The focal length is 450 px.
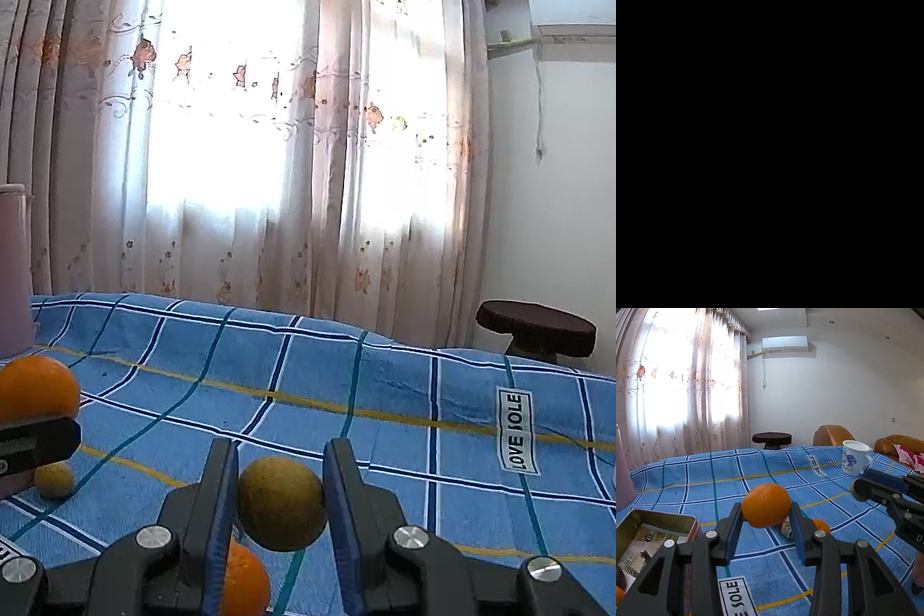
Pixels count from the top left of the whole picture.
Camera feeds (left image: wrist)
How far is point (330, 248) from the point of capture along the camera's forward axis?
1641 millimetres

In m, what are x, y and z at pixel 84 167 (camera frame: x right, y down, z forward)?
(-0.573, -0.374, 1.021)

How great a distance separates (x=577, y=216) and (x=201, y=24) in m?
2.037

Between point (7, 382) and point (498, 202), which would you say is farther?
point (498, 202)

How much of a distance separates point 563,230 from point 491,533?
236.6cm

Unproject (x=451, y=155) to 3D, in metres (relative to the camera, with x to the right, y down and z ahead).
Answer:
(0.739, -0.781, 2.120)

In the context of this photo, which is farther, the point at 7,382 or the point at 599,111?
the point at 599,111

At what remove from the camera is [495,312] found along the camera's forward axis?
6.400 feet

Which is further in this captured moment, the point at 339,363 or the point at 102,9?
the point at 102,9

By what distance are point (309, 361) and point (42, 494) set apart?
277mm

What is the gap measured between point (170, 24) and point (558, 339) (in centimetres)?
190.8

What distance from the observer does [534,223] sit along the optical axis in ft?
7.439

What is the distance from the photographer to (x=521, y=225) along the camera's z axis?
2323mm

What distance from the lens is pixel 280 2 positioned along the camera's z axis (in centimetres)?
130.6

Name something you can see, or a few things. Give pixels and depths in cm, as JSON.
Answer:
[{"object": "small yellowish fruit", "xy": [55, 480], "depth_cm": 23.6}, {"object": "brown-green round fruit", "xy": [279, 502], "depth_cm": 11.0}]

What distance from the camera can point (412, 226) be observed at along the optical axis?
2060 mm

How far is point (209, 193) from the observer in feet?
4.349

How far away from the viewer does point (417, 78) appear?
1.859 metres
